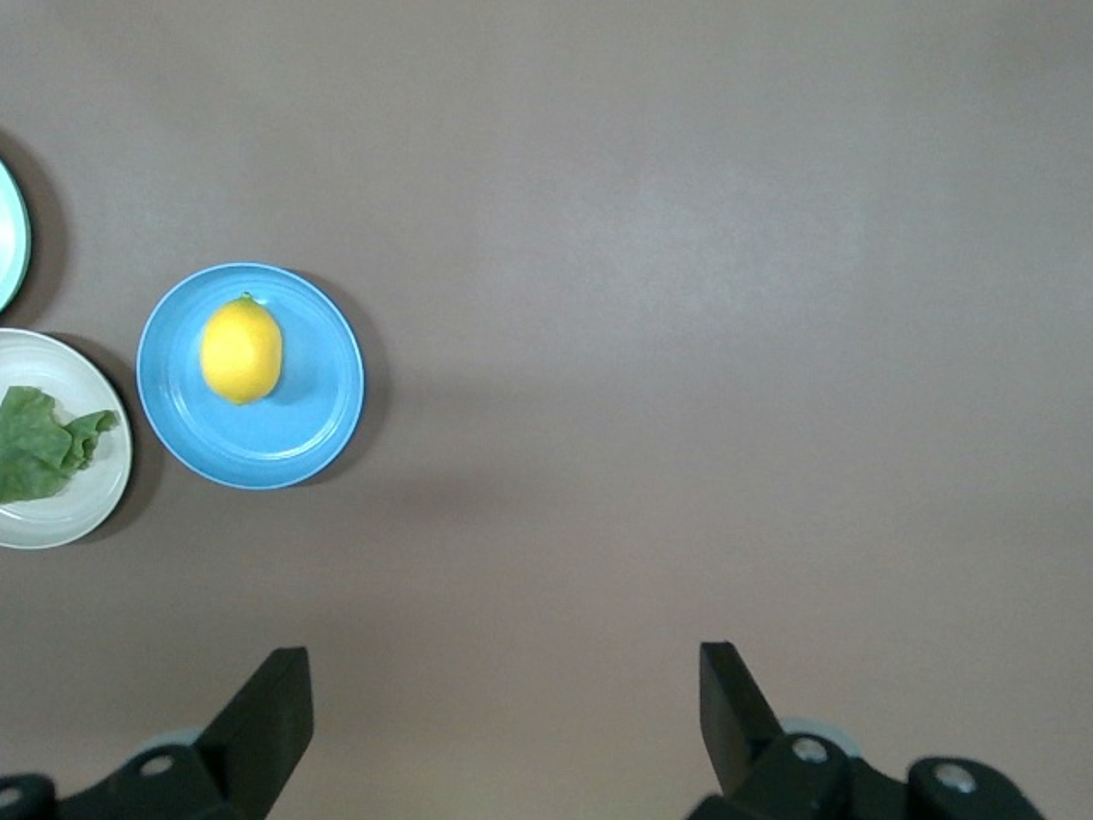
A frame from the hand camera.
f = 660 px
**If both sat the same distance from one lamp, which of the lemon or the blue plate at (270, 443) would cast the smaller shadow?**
The lemon.

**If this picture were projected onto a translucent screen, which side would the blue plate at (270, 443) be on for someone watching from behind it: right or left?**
Right.

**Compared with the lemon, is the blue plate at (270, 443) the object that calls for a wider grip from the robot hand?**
Yes.

